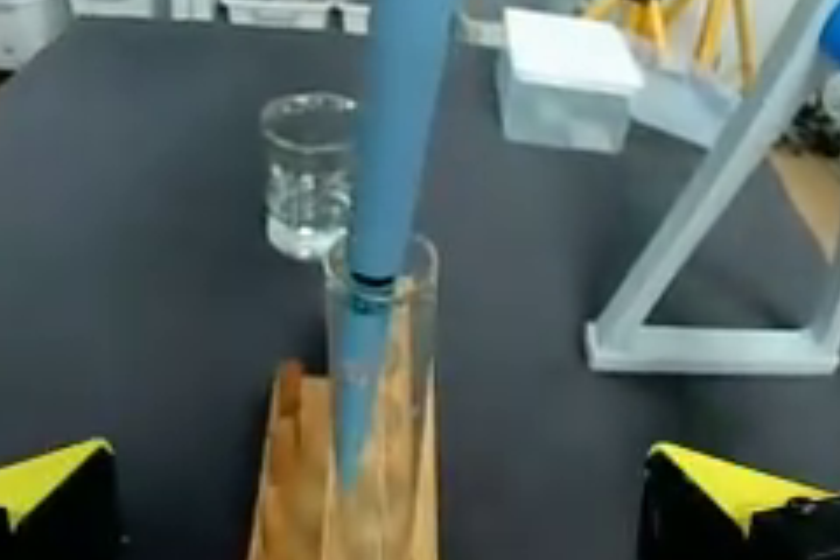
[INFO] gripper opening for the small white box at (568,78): 0.110 m.
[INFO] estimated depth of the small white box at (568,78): 0.550 m.
